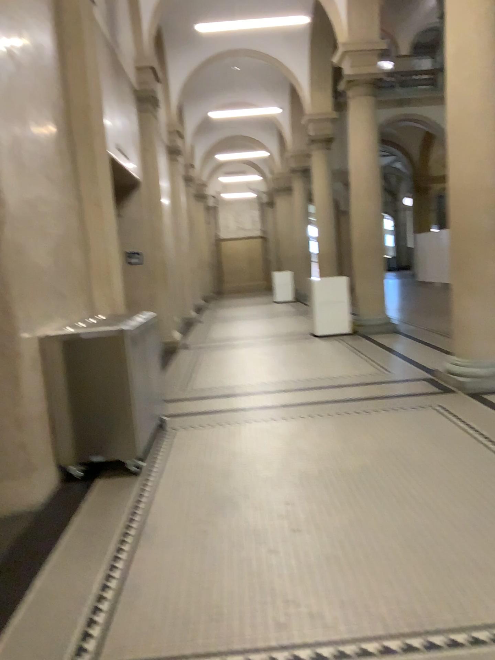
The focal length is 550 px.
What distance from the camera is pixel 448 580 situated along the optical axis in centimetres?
229

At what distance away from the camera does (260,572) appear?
246cm

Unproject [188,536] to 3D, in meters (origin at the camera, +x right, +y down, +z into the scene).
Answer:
(-0.31, 1.07, 2.84)

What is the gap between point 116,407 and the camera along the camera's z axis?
12.0 feet

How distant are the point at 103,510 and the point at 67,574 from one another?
2.24 feet

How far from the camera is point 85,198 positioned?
4.89 meters

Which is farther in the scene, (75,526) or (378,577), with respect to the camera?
(75,526)

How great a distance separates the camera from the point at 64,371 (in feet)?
11.9

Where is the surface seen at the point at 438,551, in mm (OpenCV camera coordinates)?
(862, 1016, 2506)

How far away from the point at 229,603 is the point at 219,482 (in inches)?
50.2

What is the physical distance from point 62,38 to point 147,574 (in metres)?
4.22

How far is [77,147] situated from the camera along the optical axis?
4789mm

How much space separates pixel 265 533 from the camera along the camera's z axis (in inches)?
110

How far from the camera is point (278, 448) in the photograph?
13.3ft

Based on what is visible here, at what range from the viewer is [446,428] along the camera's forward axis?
13.8 feet

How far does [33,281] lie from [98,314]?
138 centimetres

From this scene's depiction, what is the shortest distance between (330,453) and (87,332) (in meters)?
1.85

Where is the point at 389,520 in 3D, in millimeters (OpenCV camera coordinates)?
(723, 990, 2832)

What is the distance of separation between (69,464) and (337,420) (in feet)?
7.16
